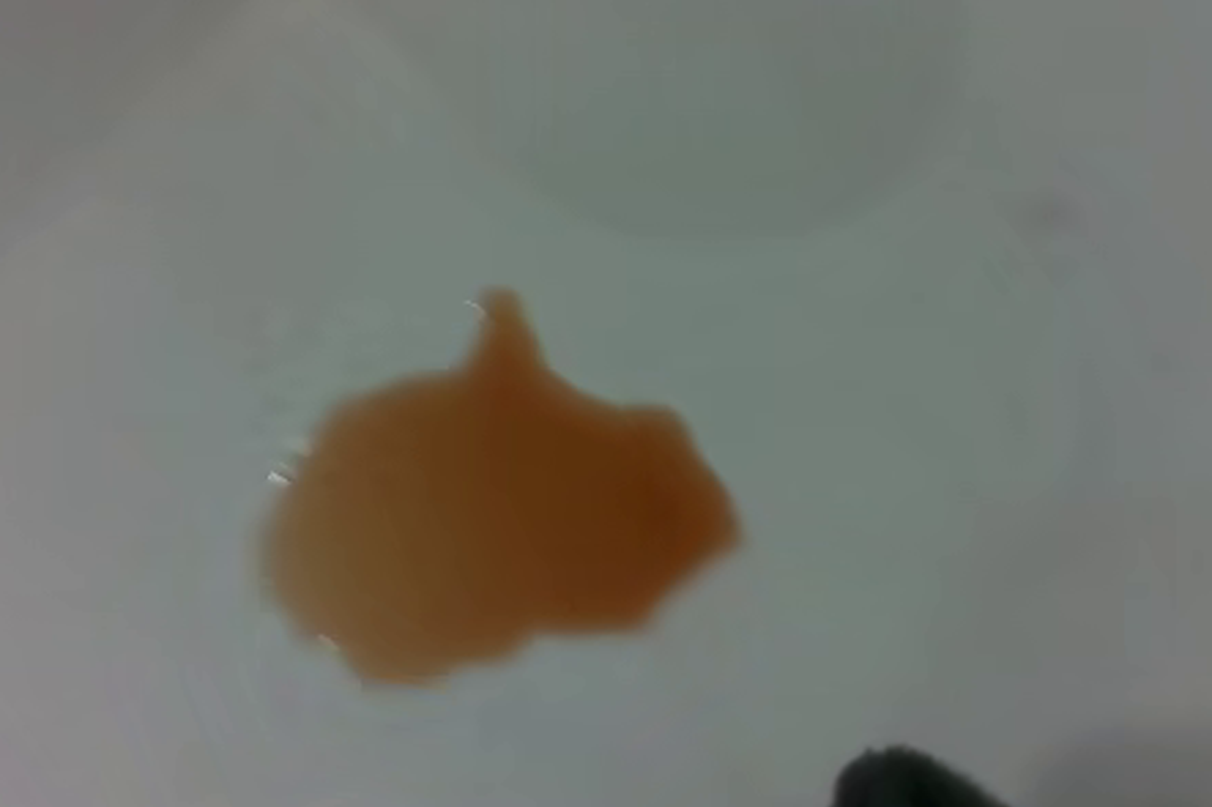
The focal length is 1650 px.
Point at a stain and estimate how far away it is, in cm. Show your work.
Pixel: (480, 507)
Edges: (328, 641), (637, 405)
Size in pixels = √((637 - 328)² + (641 - 405)²) = 389 px
Actual size ≈ 5.3 cm
Depth = focal length × actual size / size in pixels = 1650 × 5.3 / 389 = 22.5 cm
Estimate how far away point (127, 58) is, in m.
0.248
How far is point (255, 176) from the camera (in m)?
0.243
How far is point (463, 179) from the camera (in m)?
0.243
